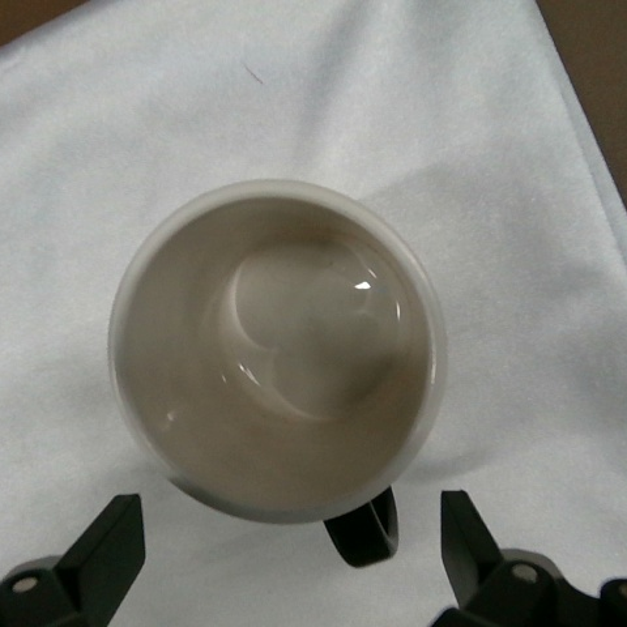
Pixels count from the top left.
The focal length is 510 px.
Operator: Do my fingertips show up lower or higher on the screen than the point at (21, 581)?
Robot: The fingertips are higher in the frame.
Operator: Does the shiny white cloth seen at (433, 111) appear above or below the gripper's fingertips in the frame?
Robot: The shiny white cloth seen at (433, 111) appears above the gripper's fingertips in the frame.
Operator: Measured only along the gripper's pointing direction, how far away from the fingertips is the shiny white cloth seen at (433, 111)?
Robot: Around 5.8 centimetres forward.
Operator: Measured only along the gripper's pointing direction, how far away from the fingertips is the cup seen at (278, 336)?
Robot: Around 6.4 centimetres forward.
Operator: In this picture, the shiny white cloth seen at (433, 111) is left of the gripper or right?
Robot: Right, as far as I can tell.
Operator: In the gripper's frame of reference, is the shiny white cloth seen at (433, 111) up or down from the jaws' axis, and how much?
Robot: Shift 13.7 centimetres up.
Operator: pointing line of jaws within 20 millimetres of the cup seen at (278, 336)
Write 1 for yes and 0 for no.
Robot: 0
